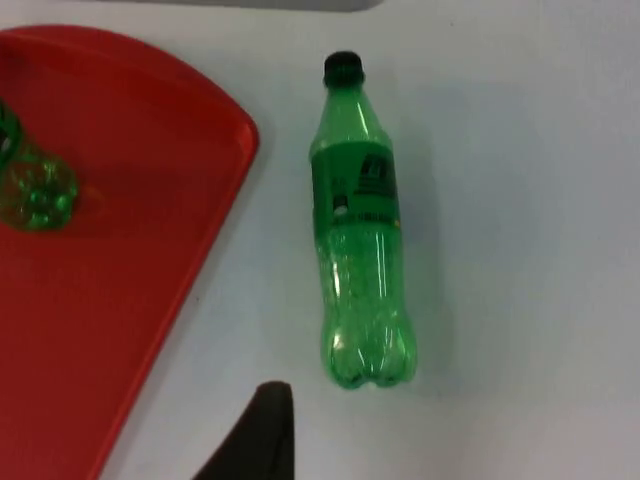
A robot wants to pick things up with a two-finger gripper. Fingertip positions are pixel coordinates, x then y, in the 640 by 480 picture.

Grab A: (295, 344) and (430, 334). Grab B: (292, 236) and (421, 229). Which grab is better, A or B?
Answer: B

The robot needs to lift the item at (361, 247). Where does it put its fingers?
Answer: [[297, 214], [412, 203]]

